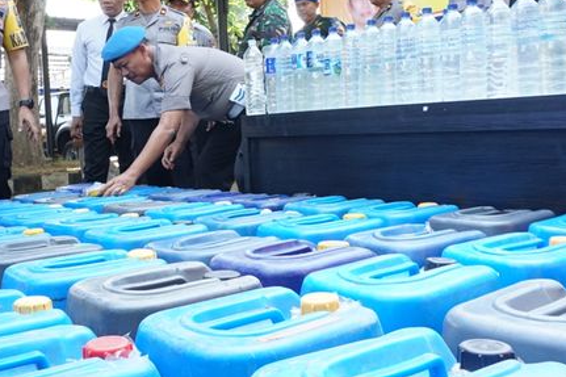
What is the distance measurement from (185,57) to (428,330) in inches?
93.5

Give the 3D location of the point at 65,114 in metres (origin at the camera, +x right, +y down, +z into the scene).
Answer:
(-4.14, -1.40, 12.00)

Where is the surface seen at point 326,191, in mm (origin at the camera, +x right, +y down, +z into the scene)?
(156, 9, 2434)

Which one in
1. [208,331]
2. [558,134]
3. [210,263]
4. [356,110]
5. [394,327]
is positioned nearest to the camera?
[208,331]

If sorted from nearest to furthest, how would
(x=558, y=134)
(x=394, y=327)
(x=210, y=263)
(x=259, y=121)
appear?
(x=394, y=327) < (x=210, y=263) < (x=558, y=134) < (x=259, y=121)

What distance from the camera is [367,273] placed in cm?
106

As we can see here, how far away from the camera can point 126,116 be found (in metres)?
3.67

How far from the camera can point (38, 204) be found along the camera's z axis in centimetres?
229

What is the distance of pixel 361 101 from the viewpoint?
241 centimetres

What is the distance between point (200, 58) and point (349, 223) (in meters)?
1.80

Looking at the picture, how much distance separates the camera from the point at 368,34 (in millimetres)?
2362

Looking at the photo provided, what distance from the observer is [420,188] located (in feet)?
6.98

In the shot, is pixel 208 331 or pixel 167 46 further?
pixel 167 46

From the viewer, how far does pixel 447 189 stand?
2.05 m

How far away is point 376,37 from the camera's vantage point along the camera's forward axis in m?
2.34

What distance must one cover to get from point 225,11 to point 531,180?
4.63 meters

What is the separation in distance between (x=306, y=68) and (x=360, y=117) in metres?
0.48

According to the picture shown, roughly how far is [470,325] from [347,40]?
1.77m

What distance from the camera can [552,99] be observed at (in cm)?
175

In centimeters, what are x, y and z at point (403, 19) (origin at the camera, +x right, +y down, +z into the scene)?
(41, -59, 230)

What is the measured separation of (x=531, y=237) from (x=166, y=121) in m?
1.87

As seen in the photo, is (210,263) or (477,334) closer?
(477,334)

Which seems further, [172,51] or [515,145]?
[172,51]
